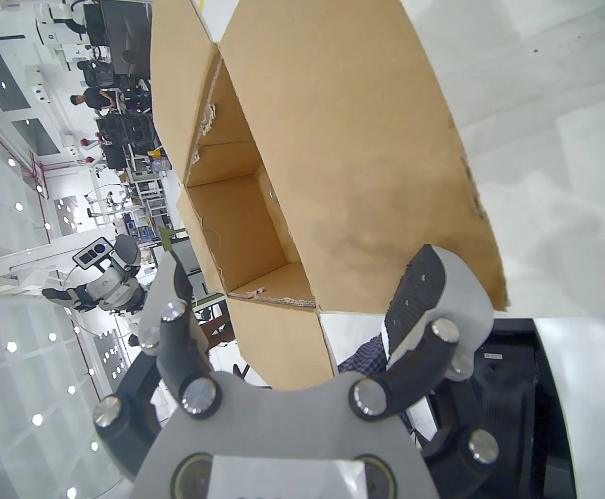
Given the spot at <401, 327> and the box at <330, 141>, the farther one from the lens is the box at <330, 141>.
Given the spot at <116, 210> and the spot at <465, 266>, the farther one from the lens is the spot at <116, 210>.
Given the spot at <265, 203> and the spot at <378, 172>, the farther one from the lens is the spot at <265, 203>.
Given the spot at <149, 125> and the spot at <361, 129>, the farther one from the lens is the spot at <149, 125>.
